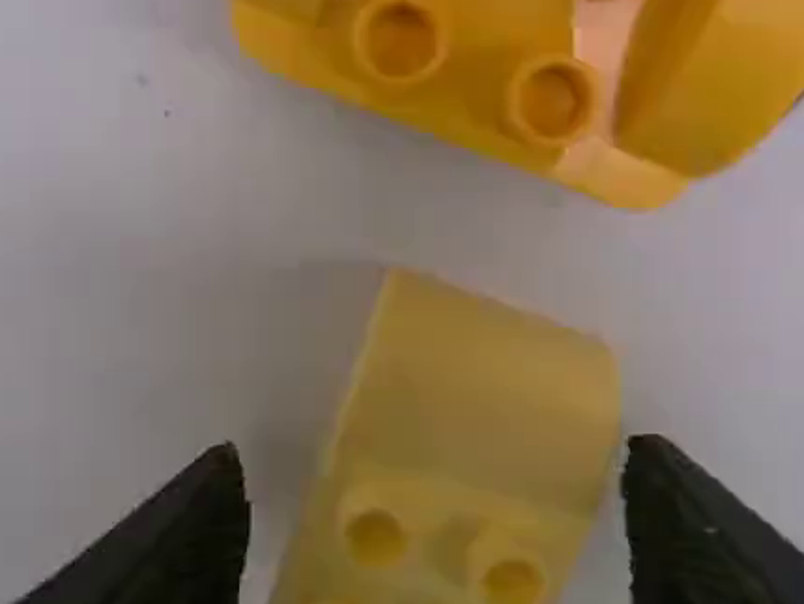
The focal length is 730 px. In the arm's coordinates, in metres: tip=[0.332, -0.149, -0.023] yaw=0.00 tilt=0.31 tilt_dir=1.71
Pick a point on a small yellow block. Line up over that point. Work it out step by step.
Small yellow block: pixel (477, 402)
Spot straight below the gripper: (438, 479)
Offset right in the image ≈ 0.005 m
Offset up in the image ≈ 0.014 m
Image right, in the arm's axes = (cos(yaw), sin(yaw)) = (cos(0.00), sin(0.00)) = (1.000, 0.000)
Image up, in the arm's axes = (-sin(yaw), cos(yaw)) = (0.000, 1.000)
Move = offset right * image right + offset up * image up = 0.005 * (1.000, 0.000) + 0.014 * (0.000, 1.000) = (0.005, 0.014) m
Goal = tip + move = (0.332, -0.149) + (0.005, 0.014) = (0.337, -0.135) m
Length of the move = sqrt(0.005^2 + 0.014^2) = 0.015 m
Already lined up (within 0.02 m)? 0.015 < 0.02, so yes
